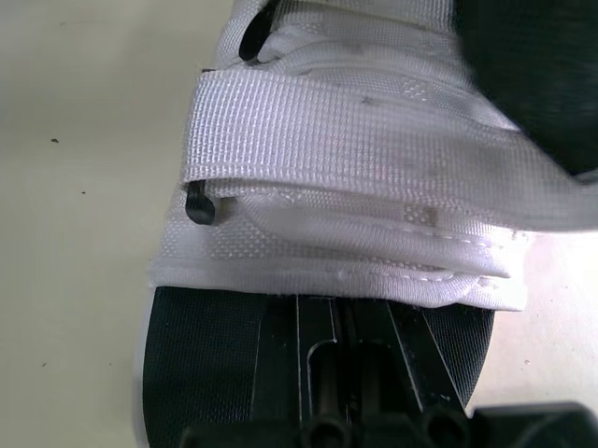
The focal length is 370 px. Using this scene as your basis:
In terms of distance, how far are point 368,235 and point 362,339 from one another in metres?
0.02

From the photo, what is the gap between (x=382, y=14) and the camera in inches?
3.03

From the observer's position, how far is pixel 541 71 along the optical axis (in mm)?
64

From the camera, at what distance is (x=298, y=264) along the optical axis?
75mm

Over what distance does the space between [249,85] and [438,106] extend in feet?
0.12

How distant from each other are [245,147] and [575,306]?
5.49 inches

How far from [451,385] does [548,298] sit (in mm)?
100

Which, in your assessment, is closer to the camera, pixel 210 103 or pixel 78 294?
pixel 210 103

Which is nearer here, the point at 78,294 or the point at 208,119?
the point at 208,119

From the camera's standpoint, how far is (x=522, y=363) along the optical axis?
124 millimetres

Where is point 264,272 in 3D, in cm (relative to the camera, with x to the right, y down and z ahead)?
(-0.8, 1.0, 7.7)

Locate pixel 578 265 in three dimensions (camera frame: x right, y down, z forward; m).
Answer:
(0.110, 0.016, 0.143)

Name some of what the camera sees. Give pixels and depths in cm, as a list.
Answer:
- white straps (354, 131): 6.8 cm

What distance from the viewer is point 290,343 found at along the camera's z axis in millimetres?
66

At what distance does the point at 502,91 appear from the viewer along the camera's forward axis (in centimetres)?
6.7

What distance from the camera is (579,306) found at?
13.6cm

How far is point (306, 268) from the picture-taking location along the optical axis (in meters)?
0.07
